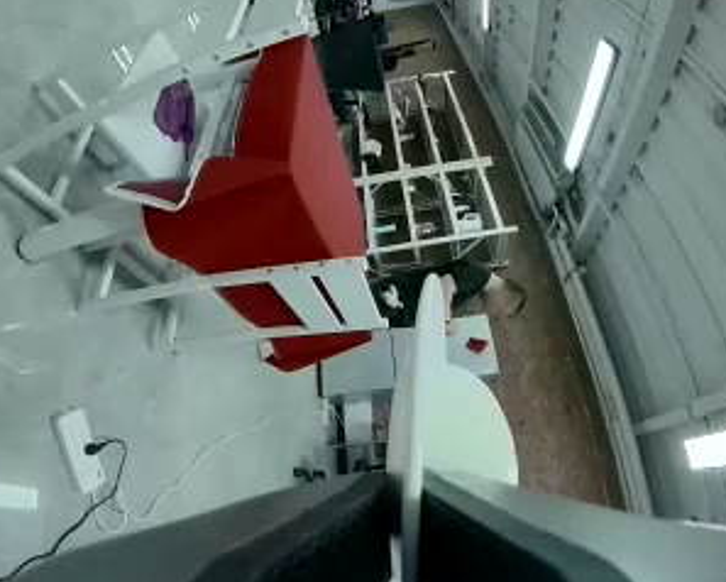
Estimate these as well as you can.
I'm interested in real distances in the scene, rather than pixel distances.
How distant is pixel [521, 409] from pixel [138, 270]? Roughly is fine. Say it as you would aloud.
two hundred seventy-eight centimetres
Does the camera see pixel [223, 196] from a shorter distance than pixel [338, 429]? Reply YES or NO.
YES
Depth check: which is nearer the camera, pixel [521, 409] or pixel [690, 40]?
pixel [690, 40]
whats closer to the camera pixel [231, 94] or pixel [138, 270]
pixel [231, 94]
